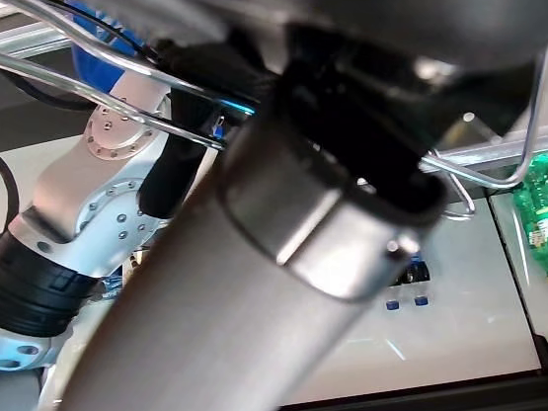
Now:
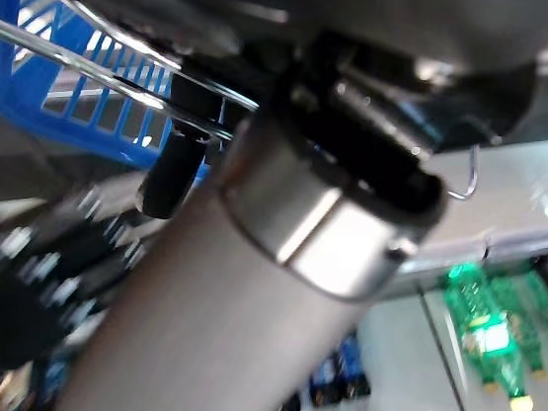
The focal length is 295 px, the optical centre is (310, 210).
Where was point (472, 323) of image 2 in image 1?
[539, 212]
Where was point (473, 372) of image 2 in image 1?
[538, 268]
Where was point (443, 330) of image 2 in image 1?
[510, 229]
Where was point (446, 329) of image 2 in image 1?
[514, 228]
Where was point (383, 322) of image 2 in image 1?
[446, 222]
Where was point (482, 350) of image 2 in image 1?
[547, 236]
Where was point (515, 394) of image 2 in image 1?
out of view
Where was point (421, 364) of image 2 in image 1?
[482, 259]
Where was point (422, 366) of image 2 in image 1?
[483, 260]
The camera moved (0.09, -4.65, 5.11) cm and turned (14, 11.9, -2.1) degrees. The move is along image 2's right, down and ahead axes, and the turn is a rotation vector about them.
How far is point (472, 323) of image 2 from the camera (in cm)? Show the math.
In image 1: (539, 212)
Lens distortion: small
Without the rotation = (539, 212) rotated by (-14, -11.9, 2.1) degrees = (457, 288)
Disparity in y = 288 - 323 = -35 px
Pixels from centre = 288 - 210 = 78 px
Depth = (focal length * move down - pixels from centre * move ahead) / disparity = (295 * (-4.65) - 78 * 5.11) / (-35) = (-1371.75 - 398.58) / (-35) = -1770.33 / (-35) = 50.6 cm
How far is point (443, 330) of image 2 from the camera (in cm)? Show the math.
In image 1: (510, 229)
Lens distortion: small
Without the rotation = (510, 229) rotated by (-14, -11.9, 2.1) degrees = (435, 304)
Disparity in y = 304 - 330 = -26 px
Pixels from centre = 304 - 210 = 94 px
Depth = (focal length * move down - pixels from centre * move ahead) / disparity = (295 * (-4.65) - 94 * 5.11) / (-26) = (-1371.75 - 480.34) / (-26) = -1852.09 / (-26) = 71.2 cm
